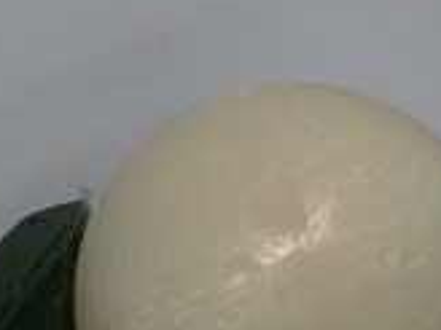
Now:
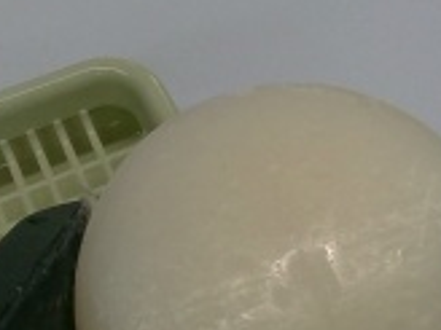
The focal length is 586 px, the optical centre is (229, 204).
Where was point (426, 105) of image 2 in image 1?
[62, 69]
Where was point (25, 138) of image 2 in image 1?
out of view
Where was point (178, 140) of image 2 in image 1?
moved
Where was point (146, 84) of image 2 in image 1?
out of view
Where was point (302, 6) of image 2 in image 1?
out of view
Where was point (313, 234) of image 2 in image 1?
moved
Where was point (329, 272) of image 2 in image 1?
moved
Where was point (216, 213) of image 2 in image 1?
moved
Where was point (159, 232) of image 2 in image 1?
moved
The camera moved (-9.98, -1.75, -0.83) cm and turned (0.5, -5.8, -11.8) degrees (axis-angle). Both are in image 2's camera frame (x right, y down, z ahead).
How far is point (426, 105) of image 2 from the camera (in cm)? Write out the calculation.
Match in image 1: (62, 69)
Lens distortion: small
With the camera's turn undone = (62, 69) rotated by (-0.5, 5.8, 11.8) degrees = (154, 53)
Shift in x = 154 - 426 = -272 px
Pixels from centre = 154 - 229 = -75 px
Depth = (focal length × move right - pixels from centre × move ahead) / shift = (586 × (-9.98) - (-75) × (-0.83)) / (-272) = (-5848.28 - 62.25) / (-272) = -5910.53 / (-272) = 21.7 cm
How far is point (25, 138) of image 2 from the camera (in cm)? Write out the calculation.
Match in image 1: out of view, so can't triangulate
Depth by eye ≈ 18.2 cm
